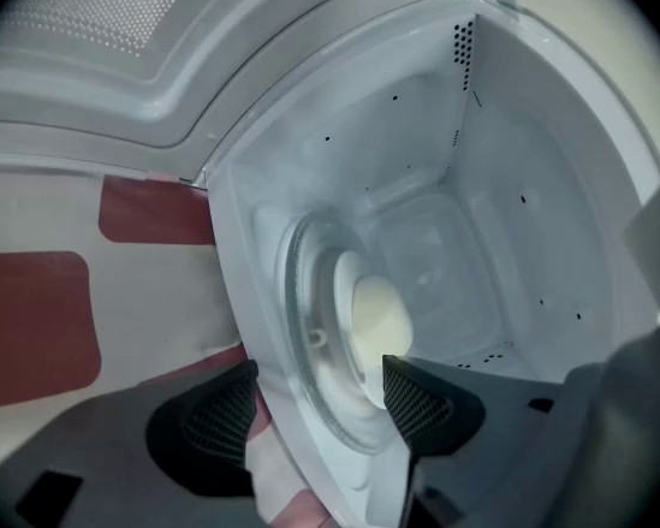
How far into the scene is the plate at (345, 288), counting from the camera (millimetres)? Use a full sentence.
The plate at (345, 288) has a depth from the camera of 150 millimetres.
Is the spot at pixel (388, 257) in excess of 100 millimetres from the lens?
yes
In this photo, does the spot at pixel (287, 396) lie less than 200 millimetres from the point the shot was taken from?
yes
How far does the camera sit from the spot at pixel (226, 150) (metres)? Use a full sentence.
The spot at pixel (226, 150) appears at a camera distance of 0.095 metres.
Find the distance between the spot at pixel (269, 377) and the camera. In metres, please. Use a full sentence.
From the viewpoint of this photo, the spot at pixel (269, 377) is 0.087 metres away.
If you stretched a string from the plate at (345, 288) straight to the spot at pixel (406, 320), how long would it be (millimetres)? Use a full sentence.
Measured in 3D, the distance from the plate at (345, 288) to the spot at pixel (406, 320) is 65 millimetres.
